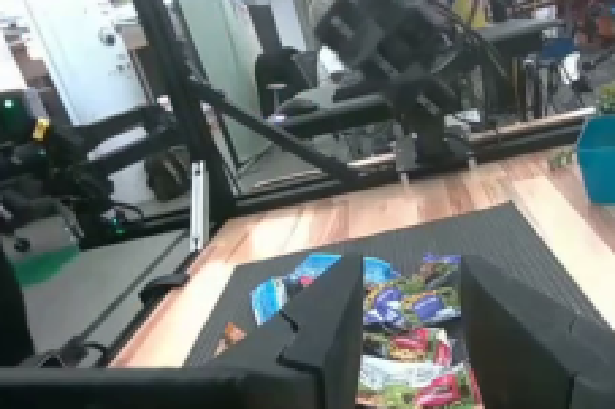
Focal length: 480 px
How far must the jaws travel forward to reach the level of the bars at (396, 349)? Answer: 19.0 centimetres from the fingertips.
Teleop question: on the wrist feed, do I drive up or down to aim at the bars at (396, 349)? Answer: That's a move down.
